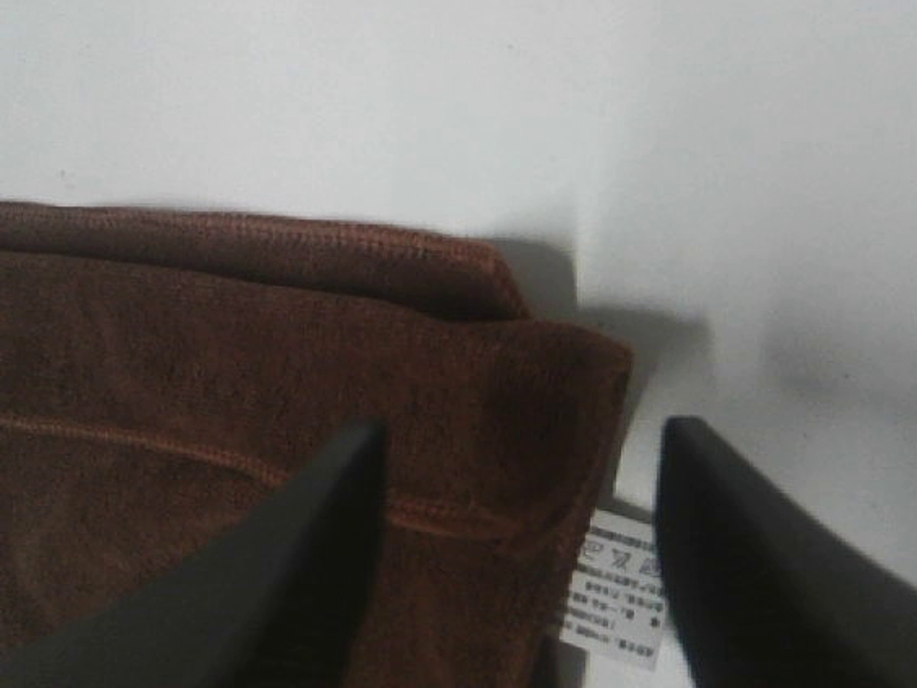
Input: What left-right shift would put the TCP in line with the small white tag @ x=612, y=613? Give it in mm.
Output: Roughly 18 mm right for the small white tag @ x=612, y=613.
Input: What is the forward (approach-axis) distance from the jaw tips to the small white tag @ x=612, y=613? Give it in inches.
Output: That'd be 0.9 in.
